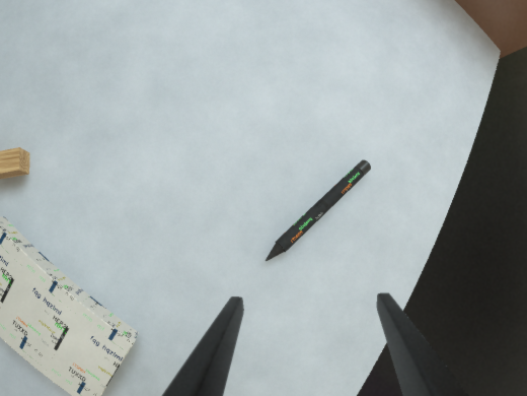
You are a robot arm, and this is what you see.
Operator: If the end effector travels 0.08 meters straight along where it's pointed, does it stop short of the box at column 50, row 316? Write 1 for yes and 0 for no.
Robot: 0
Operator: Which way should you move, and how far in each direction, so you point directly at the box at column 50, row 316 (metres)?
Robot: The offset is 0.194 meters left and 0.057 meters down.
Operator: Which of the two, the marker at column 319, row 209 or the block at column 7, row 163, is closer to the fingers of the gripper?
Robot: That's the marker.
